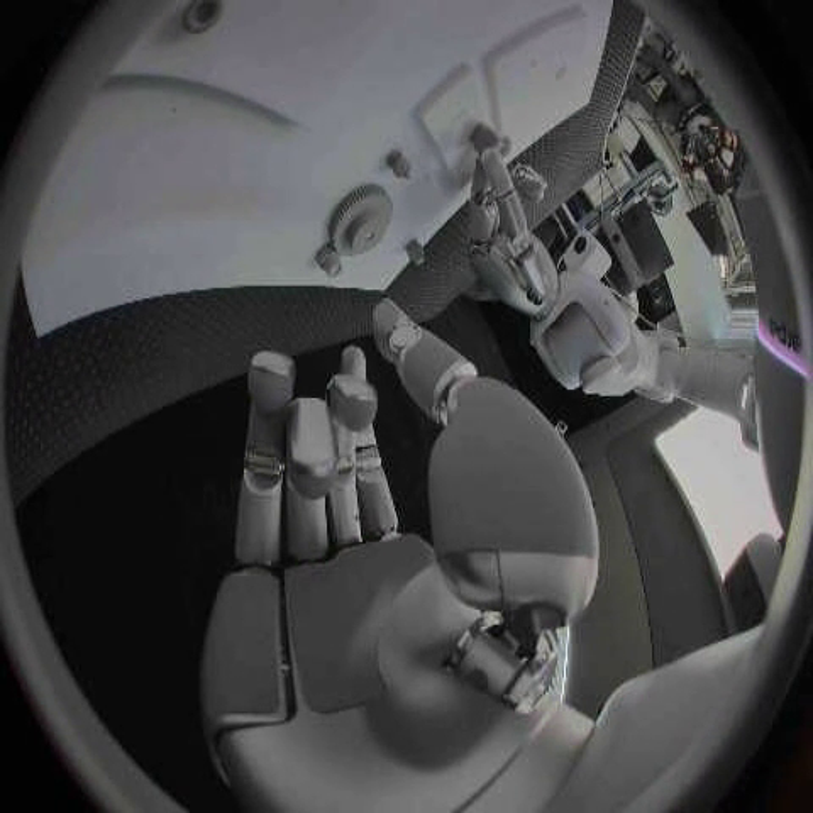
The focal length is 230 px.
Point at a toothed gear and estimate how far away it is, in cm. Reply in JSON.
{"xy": [363, 219], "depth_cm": 15.6}
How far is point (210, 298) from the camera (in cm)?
13.3
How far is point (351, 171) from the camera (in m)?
0.128
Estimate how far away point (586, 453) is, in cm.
233.2
